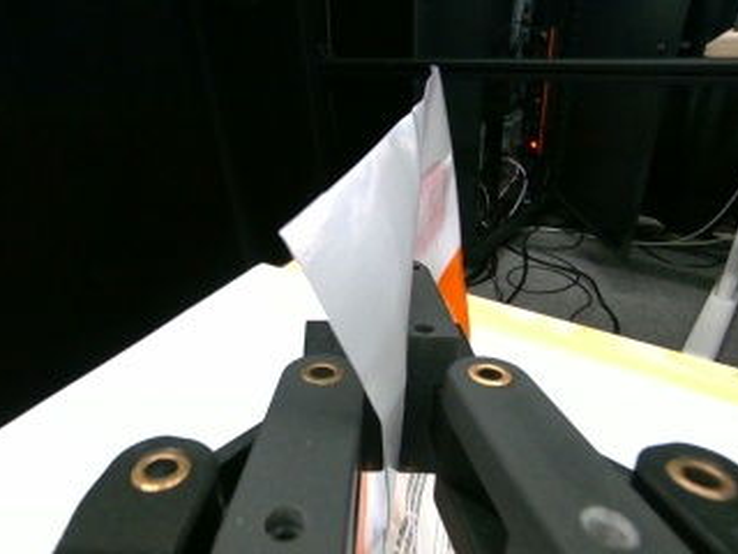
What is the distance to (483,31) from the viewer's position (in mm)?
1527

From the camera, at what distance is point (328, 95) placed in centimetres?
138.1

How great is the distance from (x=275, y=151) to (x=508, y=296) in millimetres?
861

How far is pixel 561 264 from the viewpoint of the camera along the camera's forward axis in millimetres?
1758

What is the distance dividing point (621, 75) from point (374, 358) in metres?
1.005

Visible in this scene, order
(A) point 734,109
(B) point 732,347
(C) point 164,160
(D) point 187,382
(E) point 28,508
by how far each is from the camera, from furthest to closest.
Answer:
(A) point 734,109, (B) point 732,347, (C) point 164,160, (D) point 187,382, (E) point 28,508

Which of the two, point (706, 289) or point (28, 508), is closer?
point (28, 508)

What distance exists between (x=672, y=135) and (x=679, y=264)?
42.9 centimetres

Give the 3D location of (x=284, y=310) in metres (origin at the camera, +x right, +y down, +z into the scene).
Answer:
(-0.085, 0.034, 0.498)

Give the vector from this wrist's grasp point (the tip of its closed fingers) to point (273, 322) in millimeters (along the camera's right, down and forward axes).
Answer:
(-95, 38, 372)

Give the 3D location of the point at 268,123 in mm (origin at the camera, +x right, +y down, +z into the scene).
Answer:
(-261, -397, 1280)

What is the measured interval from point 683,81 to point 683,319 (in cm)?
84.0

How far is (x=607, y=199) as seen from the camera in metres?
1.595

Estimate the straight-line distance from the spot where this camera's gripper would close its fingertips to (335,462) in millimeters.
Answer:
57

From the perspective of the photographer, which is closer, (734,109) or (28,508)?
(28,508)

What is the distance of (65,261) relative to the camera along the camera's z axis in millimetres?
909

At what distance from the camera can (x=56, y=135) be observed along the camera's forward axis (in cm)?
84.9

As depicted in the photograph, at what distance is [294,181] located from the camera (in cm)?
139.8

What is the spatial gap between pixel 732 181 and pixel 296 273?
1664mm

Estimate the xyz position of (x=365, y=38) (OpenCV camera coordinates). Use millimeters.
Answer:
(-11, -631, 1324)

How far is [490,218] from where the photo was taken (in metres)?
1.798

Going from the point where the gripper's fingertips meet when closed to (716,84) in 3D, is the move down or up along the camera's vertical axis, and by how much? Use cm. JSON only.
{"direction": "up", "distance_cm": 31.7}

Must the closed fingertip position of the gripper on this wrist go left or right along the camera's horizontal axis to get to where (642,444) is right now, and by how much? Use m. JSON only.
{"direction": "right", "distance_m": 0.175}

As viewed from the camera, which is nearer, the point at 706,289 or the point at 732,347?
the point at 732,347

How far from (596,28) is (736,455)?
155.6 cm

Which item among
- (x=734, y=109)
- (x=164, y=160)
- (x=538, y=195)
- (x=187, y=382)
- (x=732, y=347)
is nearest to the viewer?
(x=187, y=382)

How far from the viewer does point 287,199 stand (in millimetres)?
1395
